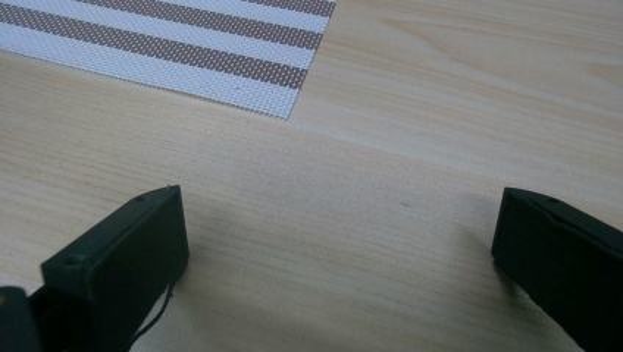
The scene depth at the placemat at (x=182, y=44) is 14 cm.
Straight-line distance, pixel (x=488, y=72) to pixel (x=307, y=101): 8 cm.
From where the picture was taken, pixel (x=278, y=119) is about 12 cm away.
